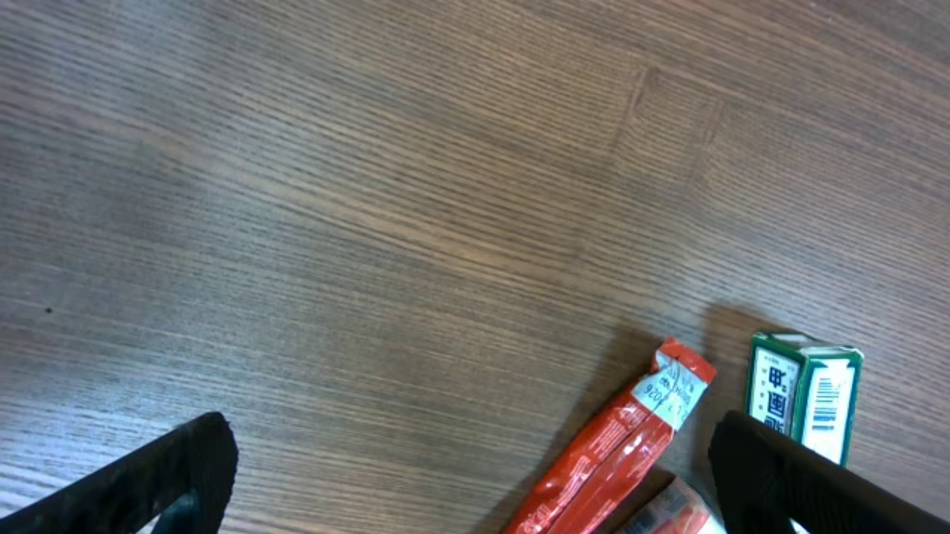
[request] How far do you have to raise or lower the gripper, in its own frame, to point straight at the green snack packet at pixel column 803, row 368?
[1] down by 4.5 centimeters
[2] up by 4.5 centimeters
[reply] 1
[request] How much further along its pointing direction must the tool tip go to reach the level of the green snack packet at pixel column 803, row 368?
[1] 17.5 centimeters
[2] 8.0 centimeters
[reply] 2
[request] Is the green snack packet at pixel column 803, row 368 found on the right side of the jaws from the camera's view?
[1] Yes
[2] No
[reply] 1
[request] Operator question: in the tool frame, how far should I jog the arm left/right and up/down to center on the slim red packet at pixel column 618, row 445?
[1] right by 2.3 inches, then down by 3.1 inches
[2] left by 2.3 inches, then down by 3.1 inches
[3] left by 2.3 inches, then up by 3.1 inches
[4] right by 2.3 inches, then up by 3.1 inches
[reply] 1
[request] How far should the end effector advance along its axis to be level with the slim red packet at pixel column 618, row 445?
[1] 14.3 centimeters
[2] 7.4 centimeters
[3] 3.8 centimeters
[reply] 2
